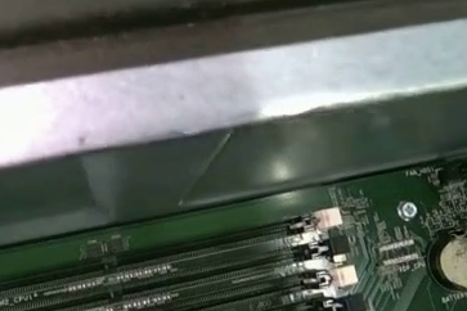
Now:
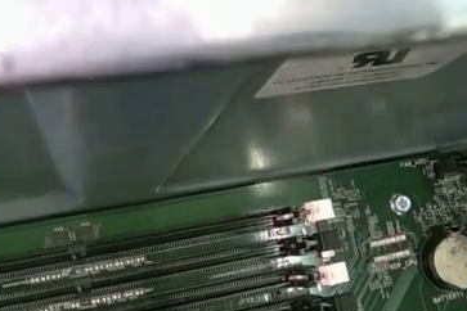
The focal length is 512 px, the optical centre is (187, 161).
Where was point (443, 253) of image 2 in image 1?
[449, 256]
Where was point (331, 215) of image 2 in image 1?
[340, 222]
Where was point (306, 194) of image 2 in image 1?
[318, 203]
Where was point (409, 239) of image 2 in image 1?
[417, 243]
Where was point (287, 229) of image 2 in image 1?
[300, 236]
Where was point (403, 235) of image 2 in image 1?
[411, 240]
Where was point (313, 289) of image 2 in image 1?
[326, 291]
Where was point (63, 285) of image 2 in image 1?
[98, 292]
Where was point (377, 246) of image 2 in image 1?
[386, 250]
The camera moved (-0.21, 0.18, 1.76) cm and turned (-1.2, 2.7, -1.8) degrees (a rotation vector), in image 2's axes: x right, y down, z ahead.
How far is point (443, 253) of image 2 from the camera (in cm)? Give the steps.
Match in image 1: (449, 256)
Lens distortion: small
Corrected for the turn = (449, 256) rotated by (1.2, -2.7, 1.8) degrees = (416, 251)
Parallax in x = 416 - 443 = -27 px
Pixels from centre = 416 - 187 = 229 px
Depth = (focal length * move right - pixels from centre * move ahead) / parallax = (512 * (-0.21) - 229 * 1.76) / (-27) = (-107.52 - 403.04) / (-27) = -510.56 / (-27) = 18.9 cm
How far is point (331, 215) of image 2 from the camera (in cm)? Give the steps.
Match in image 1: (340, 222)
Lens distortion: small
Corrected for the turn = (340, 222) rotated by (1.2, -2.7, 1.8) degrees = (312, 215)
Parallax in x = 312 - 331 = -19 px
Pixels from centre = 312 - 187 = 125 px
Depth = (focal length * move right - pixels from centre * move ahead) / parallax = (512 * (-0.21) - 125 * 1.76) / (-19) = (-107.52 - 220) / (-19) = -327.52 / (-19) = 17.2 cm
